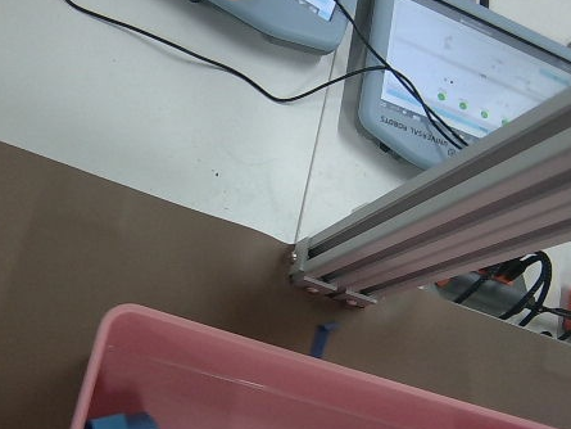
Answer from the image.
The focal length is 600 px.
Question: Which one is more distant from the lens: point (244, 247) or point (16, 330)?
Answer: Point (244, 247).

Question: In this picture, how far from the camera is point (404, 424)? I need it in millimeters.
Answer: 431mm.

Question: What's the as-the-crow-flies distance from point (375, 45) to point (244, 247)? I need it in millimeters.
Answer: 319mm.

